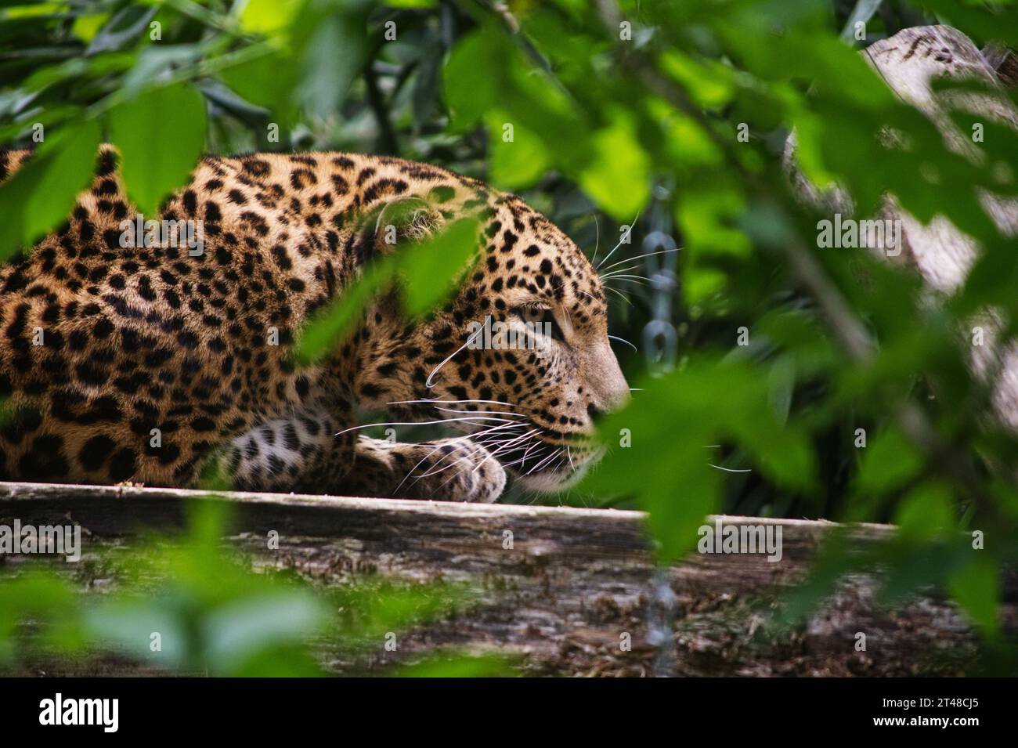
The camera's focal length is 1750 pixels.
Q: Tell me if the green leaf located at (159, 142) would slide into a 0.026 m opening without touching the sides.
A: no
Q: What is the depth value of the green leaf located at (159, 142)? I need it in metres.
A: about 0.934 m
